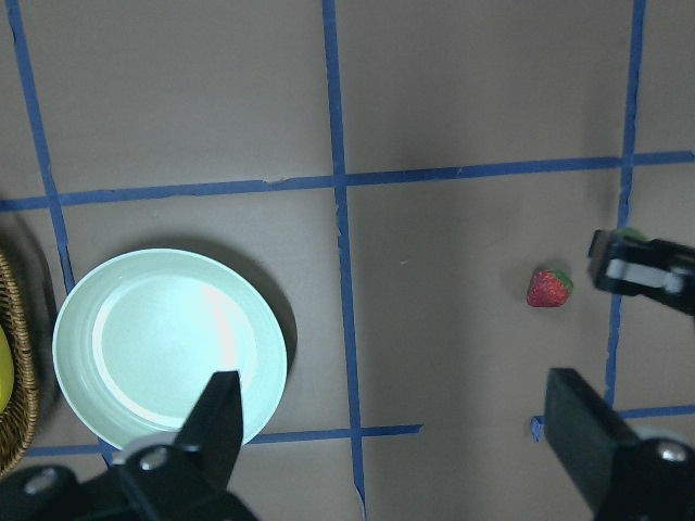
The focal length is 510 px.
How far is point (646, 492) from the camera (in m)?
0.086
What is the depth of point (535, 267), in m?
0.438
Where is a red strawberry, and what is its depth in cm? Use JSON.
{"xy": [551, 287], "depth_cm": 41.4}
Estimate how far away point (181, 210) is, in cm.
42.0
